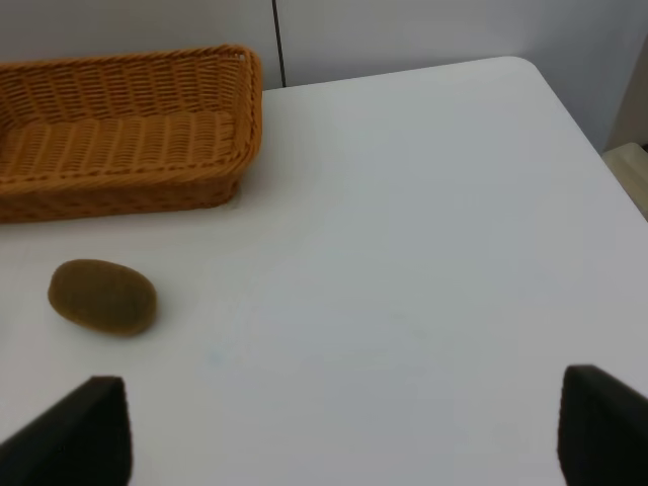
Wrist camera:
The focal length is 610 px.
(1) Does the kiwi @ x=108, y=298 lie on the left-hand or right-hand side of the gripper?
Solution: From what I can see, left.
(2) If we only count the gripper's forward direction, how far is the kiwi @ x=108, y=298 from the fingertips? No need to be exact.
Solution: Close to 0.29 meters.
